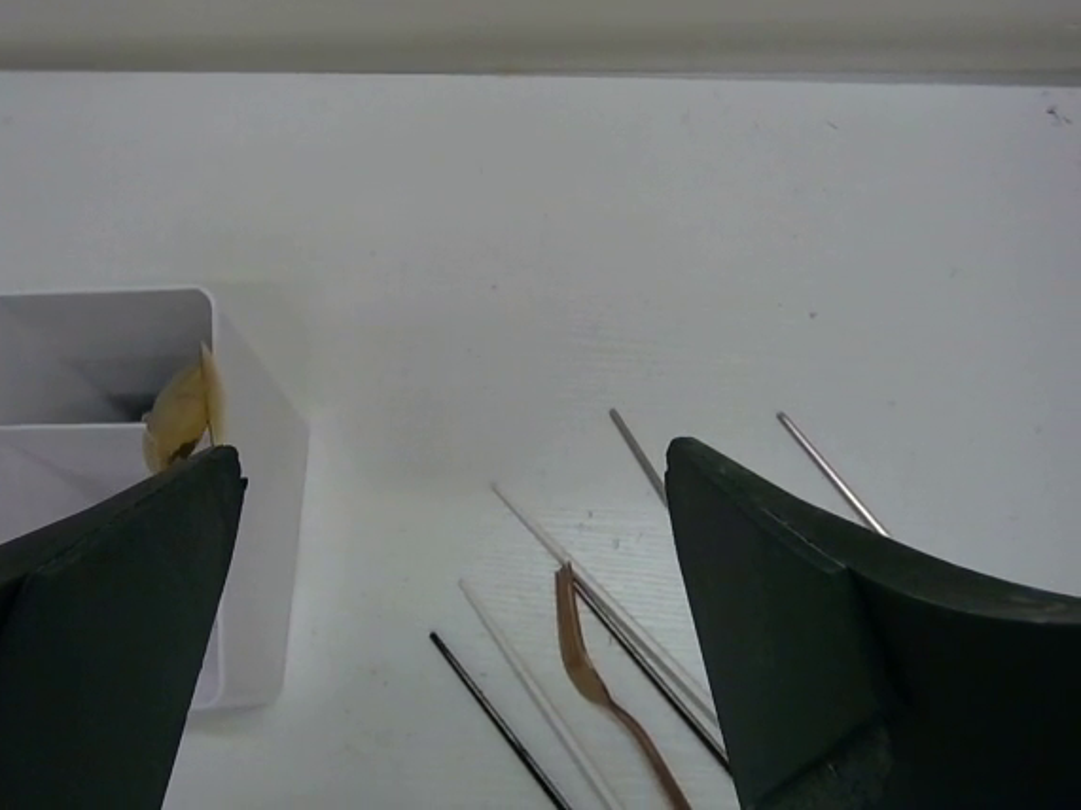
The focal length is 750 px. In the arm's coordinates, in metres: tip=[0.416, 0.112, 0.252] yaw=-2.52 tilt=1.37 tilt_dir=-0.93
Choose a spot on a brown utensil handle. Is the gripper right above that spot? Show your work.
Brown utensil handle: pixel (657, 763)
Spot straight below the gripper: (511, 634)
Gap right in the picture ≈ 0.061 m
Gap up in the picture ≈ -0.054 m
Picture right, in the arm's axes = (cos(yaw), sin(yaw)) = (cos(-2.52), sin(-2.52)) = (-0.813, -0.582)
Picture up, in the arm's axes = (-sin(yaw), cos(yaw)) = (0.582, -0.813)
Move = gap right × picture right + gap up × picture up = 0.061 × (-0.813, -0.582) + (-0.054) × (0.582, -0.813) = (-0.081, 0.008) m
Target = tip + move = (0.416, 0.112) + (-0.081, 0.008) = (0.335, 0.120) m
Distance to move = √((-0.081)² + 0.008²) = 0.081 m
Lined up (within 0.02 m)? 0.081 ≥ 0.02, so no
